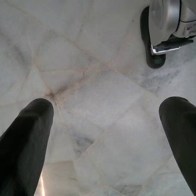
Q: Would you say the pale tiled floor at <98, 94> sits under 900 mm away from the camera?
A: Yes.
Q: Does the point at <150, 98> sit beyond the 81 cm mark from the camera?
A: No.
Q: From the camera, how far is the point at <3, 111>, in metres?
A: About 0.707 m.
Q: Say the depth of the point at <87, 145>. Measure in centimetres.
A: About 69.5 cm.
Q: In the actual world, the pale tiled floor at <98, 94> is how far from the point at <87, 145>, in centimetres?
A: About 22.9 cm.
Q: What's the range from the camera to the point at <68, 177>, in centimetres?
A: About 76.5 cm.
